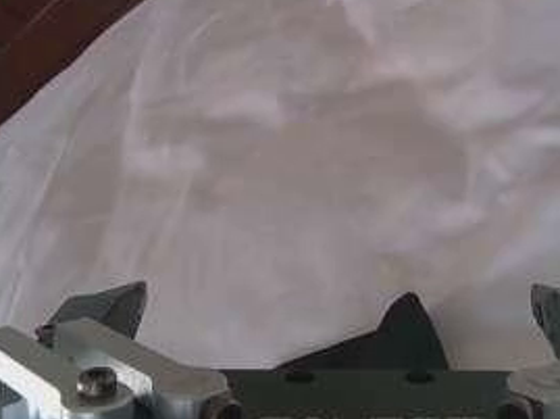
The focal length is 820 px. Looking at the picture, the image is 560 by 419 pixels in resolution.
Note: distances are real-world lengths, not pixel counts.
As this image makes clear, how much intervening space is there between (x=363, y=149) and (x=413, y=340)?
166 millimetres

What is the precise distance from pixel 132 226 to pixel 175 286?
14.9 centimetres

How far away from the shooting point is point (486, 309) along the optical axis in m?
0.341

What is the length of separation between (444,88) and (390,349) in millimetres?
175

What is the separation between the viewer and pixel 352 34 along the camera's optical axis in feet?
2.006

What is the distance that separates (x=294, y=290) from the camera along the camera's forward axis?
440 mm

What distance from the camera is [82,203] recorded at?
807mm

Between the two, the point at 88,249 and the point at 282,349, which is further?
the point at 88,249

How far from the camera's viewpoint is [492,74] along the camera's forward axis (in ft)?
1.444

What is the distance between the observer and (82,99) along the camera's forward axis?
46.77 inches

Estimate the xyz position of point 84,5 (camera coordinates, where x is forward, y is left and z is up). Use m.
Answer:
(2.919, 0.709, 0.742)

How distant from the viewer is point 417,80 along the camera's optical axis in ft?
1.622

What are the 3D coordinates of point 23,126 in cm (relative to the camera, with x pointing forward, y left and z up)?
(138.1, 43.1, 14.2)

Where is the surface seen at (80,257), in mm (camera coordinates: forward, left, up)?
(698, 167, -39)

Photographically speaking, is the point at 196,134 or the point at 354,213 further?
the point at 196,134

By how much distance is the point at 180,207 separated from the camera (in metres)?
0.615

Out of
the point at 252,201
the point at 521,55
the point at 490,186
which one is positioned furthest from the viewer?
the point at 252,201

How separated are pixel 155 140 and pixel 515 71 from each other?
43.5 cm

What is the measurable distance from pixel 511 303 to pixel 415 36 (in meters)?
0.247

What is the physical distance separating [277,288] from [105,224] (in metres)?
0.314

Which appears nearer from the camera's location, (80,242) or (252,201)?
(252,201)

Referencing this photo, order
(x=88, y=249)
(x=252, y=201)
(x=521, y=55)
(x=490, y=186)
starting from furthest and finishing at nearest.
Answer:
(x=88, y=249) > (x=252, y=201) > (x=521, y=55) > (x=490, y=186)

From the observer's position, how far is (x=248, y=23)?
826 mm
